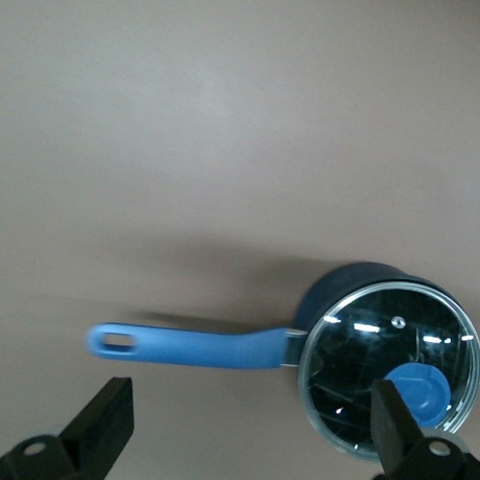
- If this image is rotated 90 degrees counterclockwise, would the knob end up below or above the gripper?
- Above.
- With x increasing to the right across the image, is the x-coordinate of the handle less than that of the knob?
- Yes.
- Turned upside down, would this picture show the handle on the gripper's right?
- Yes.
